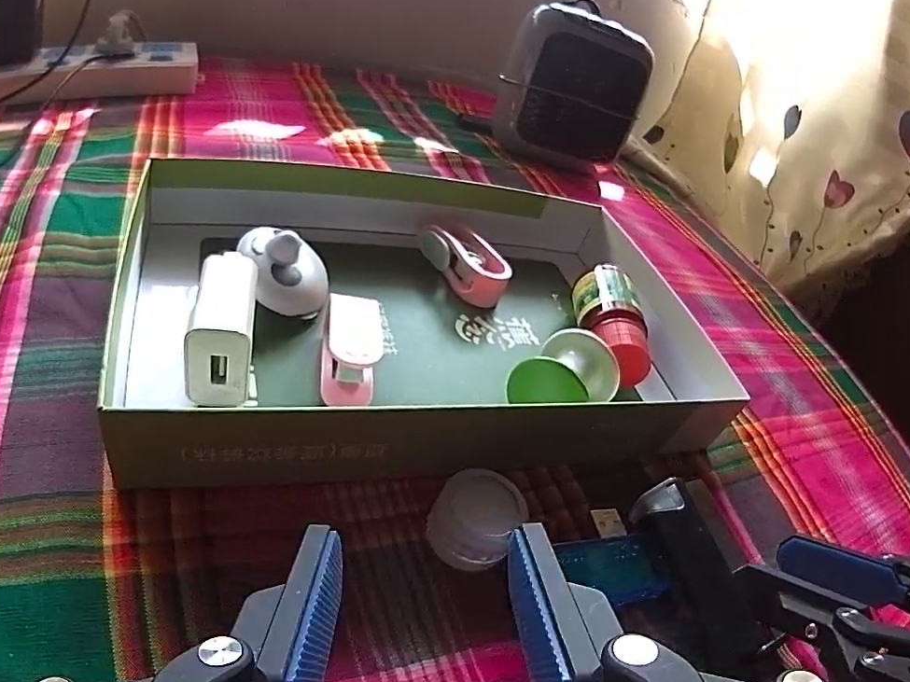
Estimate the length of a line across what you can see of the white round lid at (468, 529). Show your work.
Real span ≈ 3.2 cm
Edge pixels: (447, 565), (502, 475)
Apparent span = √((502 − 447)² + (565 − 475)²) = 105 px
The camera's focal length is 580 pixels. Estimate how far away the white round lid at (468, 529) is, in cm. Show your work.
Distance from the camera = focal length × real span ÷ apparent span = 580 × 3.2 ÷ 105 = 17.7 cm
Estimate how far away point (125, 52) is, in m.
0.33
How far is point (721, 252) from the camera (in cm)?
44.4
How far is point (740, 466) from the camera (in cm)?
24.0
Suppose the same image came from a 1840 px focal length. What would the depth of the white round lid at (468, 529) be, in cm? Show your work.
Distance from the camera = focal length × real span ÷ apparent span = 1840 × 3.2 ÷ 105 = 56.1 cm
